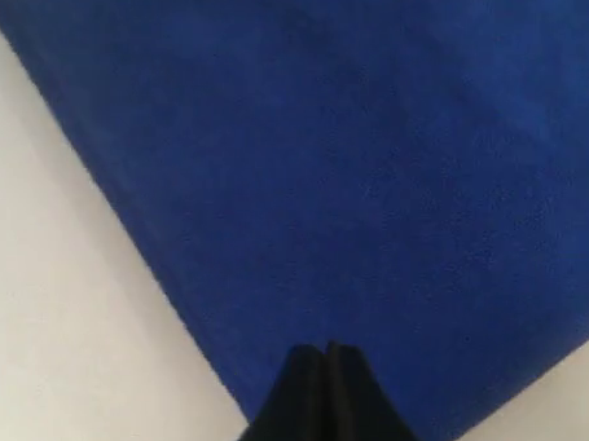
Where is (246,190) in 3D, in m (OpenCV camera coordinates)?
(-0.015, -0.010, 0.205)

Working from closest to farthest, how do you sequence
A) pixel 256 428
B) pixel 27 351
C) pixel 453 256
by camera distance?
1. pixel 256 428
2. pixel 27 351
3. pixel 453 256

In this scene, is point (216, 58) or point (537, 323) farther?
point (537, 323)

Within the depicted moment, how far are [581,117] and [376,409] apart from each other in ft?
0.626

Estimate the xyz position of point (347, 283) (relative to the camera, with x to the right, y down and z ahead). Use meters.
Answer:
(0.018, 0.022, 0.217)

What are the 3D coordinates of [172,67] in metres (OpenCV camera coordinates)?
(-0.037, -0.046, 0.196)

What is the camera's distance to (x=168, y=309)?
20.7cm

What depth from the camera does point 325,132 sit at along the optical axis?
212mm

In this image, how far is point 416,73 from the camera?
0.220 meters

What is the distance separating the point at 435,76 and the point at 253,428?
0.166 metres

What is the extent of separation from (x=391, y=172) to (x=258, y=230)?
51 mm

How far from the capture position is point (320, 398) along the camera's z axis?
9.4 cm

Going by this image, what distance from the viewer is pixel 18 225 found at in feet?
0.644

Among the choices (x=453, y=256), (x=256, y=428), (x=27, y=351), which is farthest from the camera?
(x=453, y=256)

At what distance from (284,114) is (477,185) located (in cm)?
7.6

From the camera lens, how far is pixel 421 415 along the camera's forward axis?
0.222 m

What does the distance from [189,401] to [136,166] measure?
7.8cm

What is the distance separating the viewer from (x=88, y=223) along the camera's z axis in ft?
0.661

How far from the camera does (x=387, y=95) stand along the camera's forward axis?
0.217 metres

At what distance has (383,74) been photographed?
21.6cm

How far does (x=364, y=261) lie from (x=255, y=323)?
0.043m
